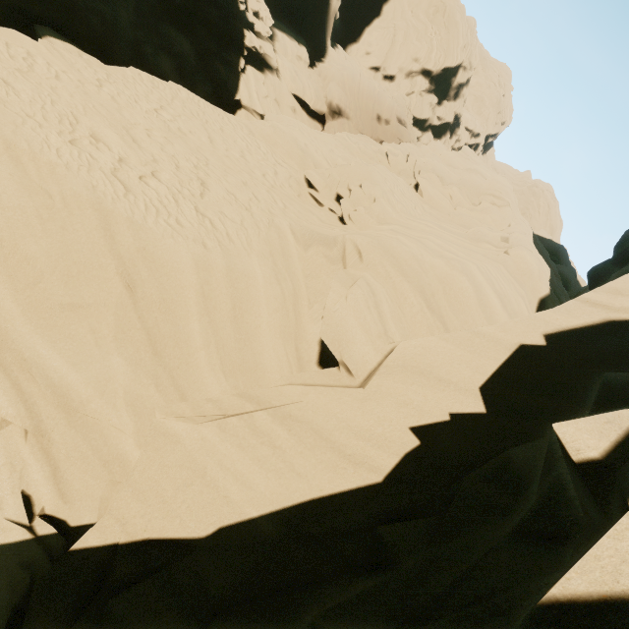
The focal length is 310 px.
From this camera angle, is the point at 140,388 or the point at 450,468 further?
the point at 140,388

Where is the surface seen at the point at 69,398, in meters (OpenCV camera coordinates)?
(-3.86, 1.32, 4.95)

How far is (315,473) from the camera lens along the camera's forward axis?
417 centimetres

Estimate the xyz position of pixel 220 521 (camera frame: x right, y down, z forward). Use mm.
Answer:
(-1087, 2396, 3643)

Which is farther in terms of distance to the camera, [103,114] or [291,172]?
[291,172]

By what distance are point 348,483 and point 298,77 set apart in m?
28.9

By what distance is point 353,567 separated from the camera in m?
3.24

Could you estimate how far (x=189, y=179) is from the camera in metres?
7.58

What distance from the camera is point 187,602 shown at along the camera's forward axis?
312 centimetres

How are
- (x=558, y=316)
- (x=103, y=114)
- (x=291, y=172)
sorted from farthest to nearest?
(x=291, y=172), (x=103, y=114), (x=558, y=316)

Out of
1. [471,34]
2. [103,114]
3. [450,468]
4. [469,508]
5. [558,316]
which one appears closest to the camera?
[469,508]

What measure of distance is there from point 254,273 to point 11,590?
20.1 feet

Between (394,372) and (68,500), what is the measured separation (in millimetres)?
5592

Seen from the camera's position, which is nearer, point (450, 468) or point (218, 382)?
point (450, 468)

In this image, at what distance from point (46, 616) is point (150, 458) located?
1720 millimetres

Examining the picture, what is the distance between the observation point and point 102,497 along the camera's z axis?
5.27 meters

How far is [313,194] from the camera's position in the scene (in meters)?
12.9

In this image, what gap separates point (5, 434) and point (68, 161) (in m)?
4.58

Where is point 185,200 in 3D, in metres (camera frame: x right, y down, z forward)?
(-2.87, -2.52, 6.99)

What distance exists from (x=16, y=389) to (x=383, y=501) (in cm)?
548

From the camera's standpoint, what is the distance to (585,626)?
3.70ft

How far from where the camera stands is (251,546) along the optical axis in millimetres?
3496

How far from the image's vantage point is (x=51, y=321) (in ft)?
16.8
